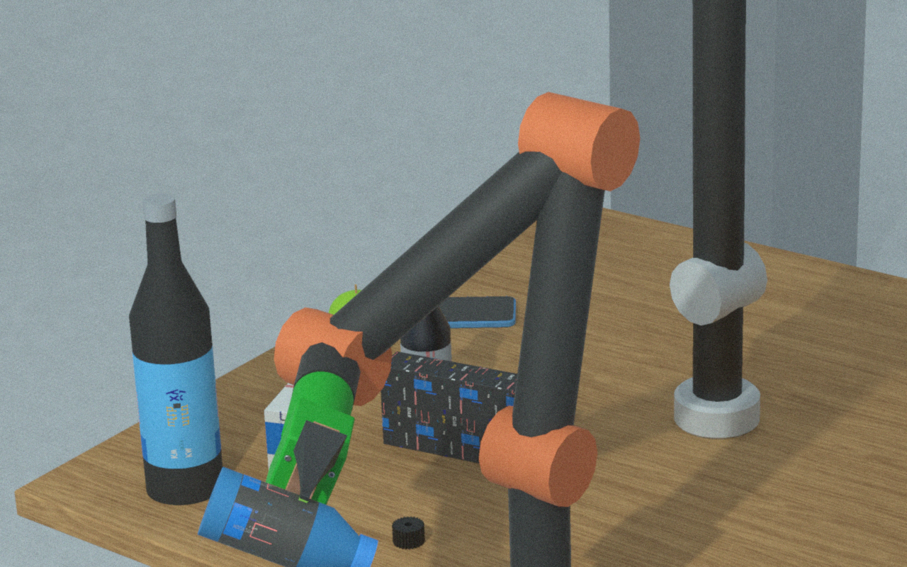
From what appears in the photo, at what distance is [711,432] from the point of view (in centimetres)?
231.1

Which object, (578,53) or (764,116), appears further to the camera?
(578,53)

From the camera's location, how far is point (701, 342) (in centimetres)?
229.9

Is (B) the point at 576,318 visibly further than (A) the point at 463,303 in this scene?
No

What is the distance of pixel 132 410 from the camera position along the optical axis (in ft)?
13.594

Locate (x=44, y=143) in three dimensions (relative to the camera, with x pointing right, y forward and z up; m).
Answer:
(-0.958, 5.443, 0.328)

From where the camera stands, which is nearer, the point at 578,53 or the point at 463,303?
the point at 463,303

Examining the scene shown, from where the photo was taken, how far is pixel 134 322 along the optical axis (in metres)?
2.171

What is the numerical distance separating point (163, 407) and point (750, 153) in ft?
6.904

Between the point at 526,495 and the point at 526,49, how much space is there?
4.146m

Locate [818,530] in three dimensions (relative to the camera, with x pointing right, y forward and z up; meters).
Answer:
(0.337, 2.145, -0.228)

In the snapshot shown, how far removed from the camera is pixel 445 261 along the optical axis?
186.3 cm

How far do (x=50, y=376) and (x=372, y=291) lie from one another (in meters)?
2.495

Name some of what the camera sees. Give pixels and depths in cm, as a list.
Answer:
- bottle (281, 526): 165.3 cm

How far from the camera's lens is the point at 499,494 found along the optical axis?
2.229 m

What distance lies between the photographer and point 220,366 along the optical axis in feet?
14.109

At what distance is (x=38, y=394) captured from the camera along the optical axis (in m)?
4.217

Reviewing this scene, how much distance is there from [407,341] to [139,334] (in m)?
0.297
